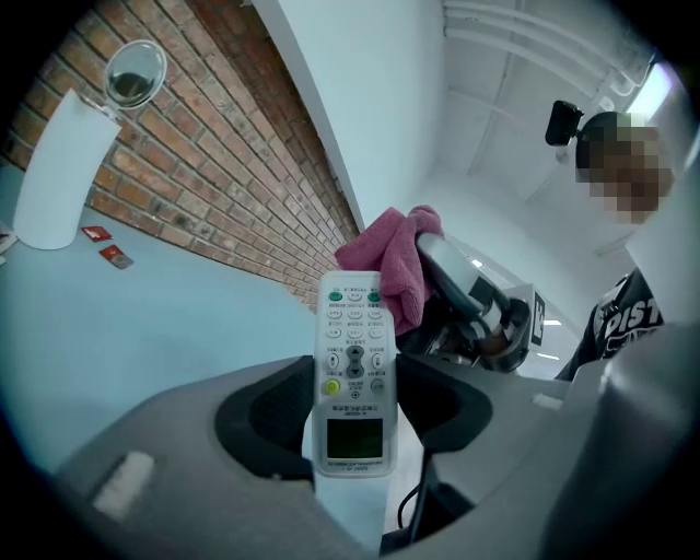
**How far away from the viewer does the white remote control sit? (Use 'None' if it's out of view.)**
about 82mm

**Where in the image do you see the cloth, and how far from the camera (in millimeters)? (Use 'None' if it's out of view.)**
x=385, y=261, 108mm

